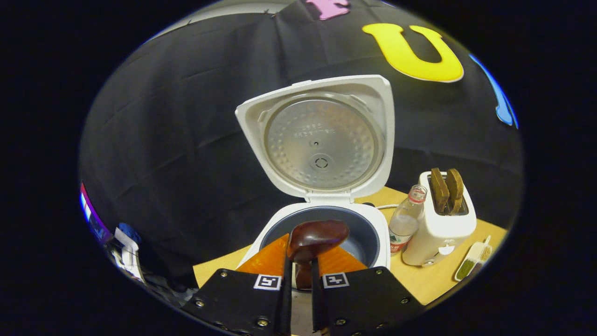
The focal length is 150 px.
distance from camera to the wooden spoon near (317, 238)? 3.0 in
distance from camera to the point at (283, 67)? 20.2 in
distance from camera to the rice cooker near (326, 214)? 10.0 in
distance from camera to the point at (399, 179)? 19.3 in
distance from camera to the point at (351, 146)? 7.7 in
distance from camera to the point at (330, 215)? 9.9 in
